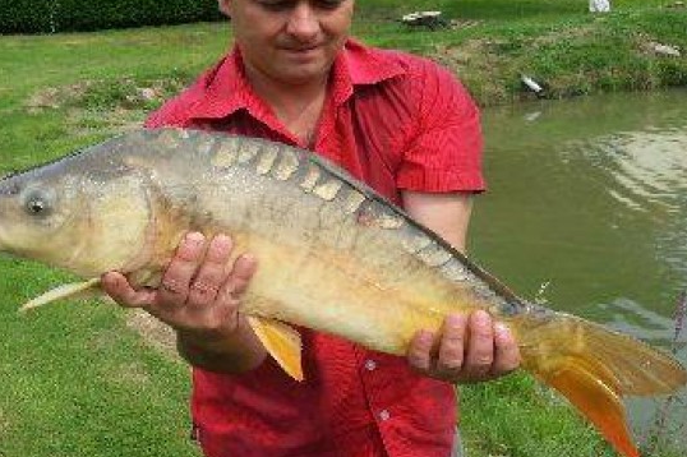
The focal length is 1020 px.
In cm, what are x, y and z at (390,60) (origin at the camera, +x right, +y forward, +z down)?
(11, 249, -41)

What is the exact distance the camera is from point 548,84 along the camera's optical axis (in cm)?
1692

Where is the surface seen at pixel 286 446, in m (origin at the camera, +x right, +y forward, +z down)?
(-0.14, 2.44, 0.52)

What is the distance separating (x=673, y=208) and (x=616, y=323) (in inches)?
128

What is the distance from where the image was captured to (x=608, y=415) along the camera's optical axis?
7.89 ft

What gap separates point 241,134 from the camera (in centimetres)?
236

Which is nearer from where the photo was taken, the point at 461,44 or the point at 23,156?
the point at 23,156

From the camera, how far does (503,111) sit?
16163 mm

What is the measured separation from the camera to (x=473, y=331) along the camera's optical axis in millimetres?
2323

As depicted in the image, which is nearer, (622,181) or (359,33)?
(622,181)

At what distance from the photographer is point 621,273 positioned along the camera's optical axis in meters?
9.45

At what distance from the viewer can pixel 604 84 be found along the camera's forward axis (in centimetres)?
1709

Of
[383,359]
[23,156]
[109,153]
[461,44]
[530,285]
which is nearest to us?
[109,153]

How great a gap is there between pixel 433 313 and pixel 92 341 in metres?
4.16

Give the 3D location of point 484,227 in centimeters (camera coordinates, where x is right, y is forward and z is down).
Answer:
(149, 1083, -1)

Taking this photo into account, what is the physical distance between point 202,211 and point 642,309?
7.05m

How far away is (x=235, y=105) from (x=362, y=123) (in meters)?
0.31

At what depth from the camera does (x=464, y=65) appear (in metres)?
16.9

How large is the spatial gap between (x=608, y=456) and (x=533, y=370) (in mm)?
3155

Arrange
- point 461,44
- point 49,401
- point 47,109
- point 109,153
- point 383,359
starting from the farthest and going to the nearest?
point 461,44 > point 47,109 > point 49,401 > point 383,359 > point 109,153

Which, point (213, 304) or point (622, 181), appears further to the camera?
point (622, 181)

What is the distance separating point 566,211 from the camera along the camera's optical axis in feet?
37.2

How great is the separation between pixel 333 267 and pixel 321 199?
0.16 meters
